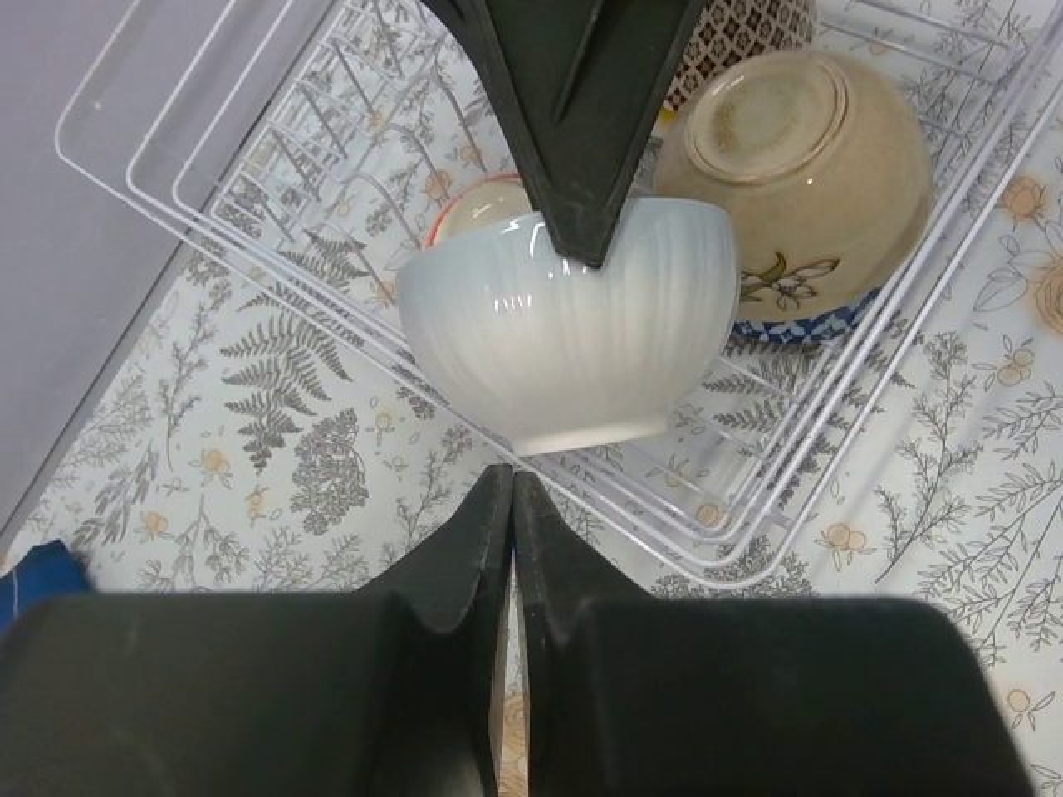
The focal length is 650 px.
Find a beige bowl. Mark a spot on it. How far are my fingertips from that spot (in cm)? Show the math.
Where the fingertips would meet: pixel (512, 483), depth ≈ 14.9 cm
Beige bowl: pixel (803, 141), depth ≈ 23.8 cm
Ahead = object depth - fingertip depth = 23.8 - 14.9 = 8.9 cm
Right of the fingertips ≈ 10.6 cm
Down from the fingertips ≈ -11.5 cm
Distance = sqrt(ahead^2 + right^2 + down^2) = sqrt(8.9^2 + 10.6^2 + (-11.5)^2) = 18.0 cm
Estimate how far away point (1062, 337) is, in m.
0.29
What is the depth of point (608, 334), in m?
0.18
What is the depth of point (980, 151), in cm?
31.1
